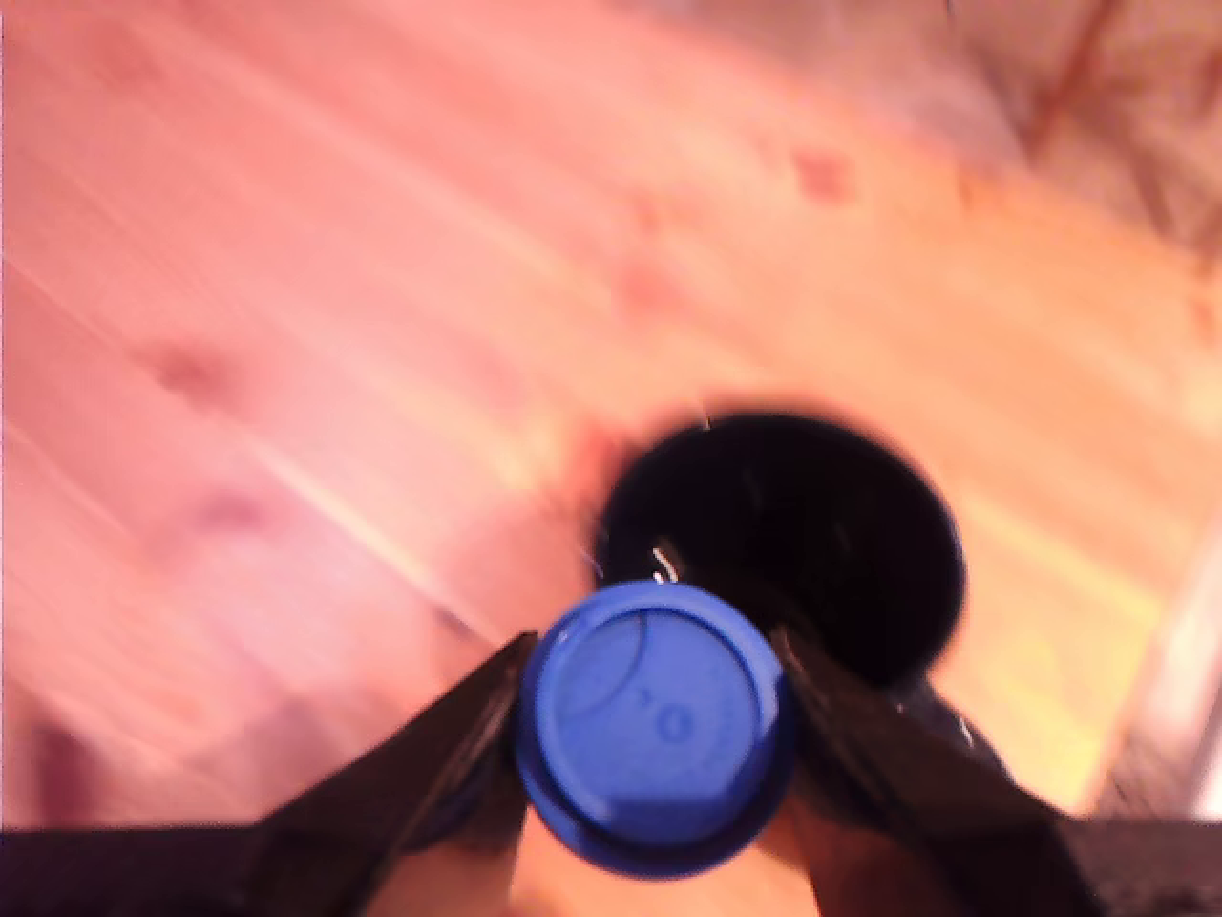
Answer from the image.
Which of the coffee capsule at (655, 726) or the round black well would a ball rolled straight from the camera at constant speed hit first, if aimed at each in turn?
the coffee capsule
With y pointing up, when moving the mouse from the coffee capsule at (655, 726) to the round black well, is the vertical offset negative or positive?
positive
Suppose scene points in front of the lens get negative z values. Which object's z is the maximum of the two, the round black well or the coffee capsule at (655, 726)?
the coffee capsule
